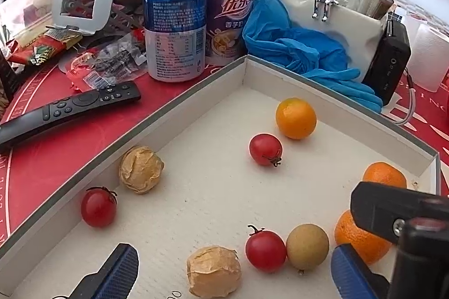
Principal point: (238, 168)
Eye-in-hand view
1. Determine the 3D coordinates of the husked berry in the camera frame, defined as x right, y down, z forward, and express them in m.
(-0.009, 0.047, 0.126)
